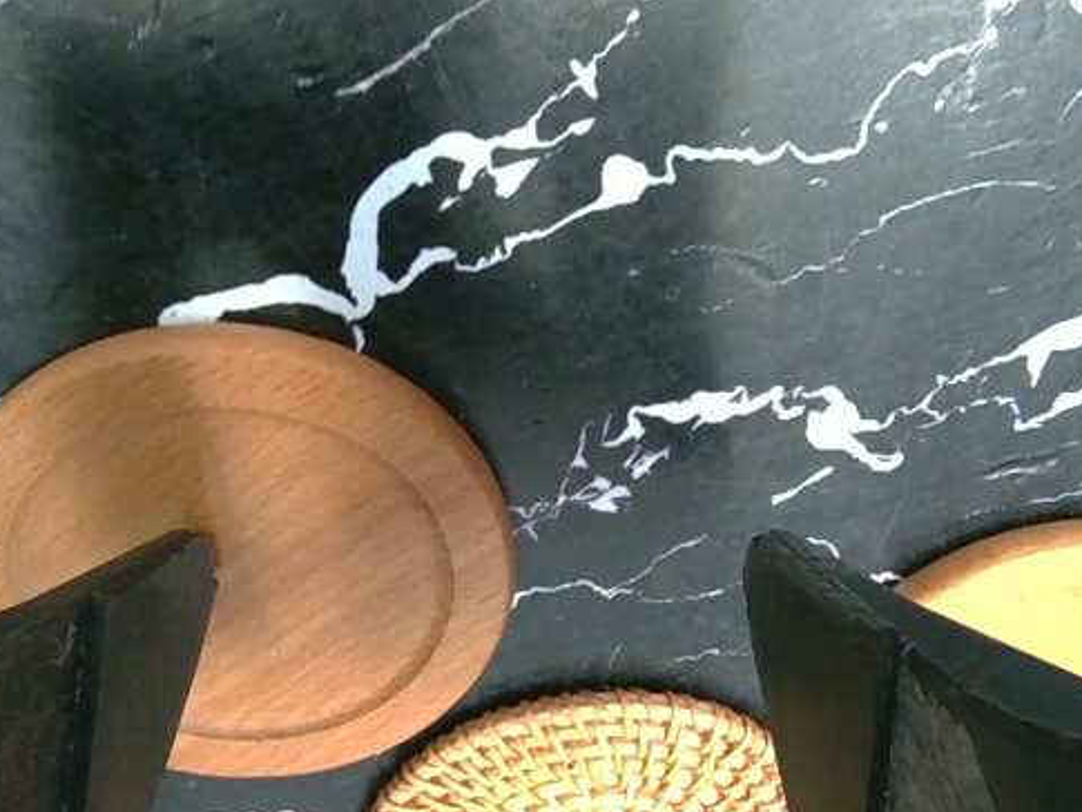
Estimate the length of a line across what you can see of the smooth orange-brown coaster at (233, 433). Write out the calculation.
Real size: about 8.7 cm
Opposite edges: (23, 384), (459, 695)
Size in the image = sqrt((459 - 23)^2 + (695 - 384)^2) = 536 px
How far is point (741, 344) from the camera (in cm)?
14.9
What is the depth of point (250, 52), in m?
0.120
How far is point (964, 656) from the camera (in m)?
0.092
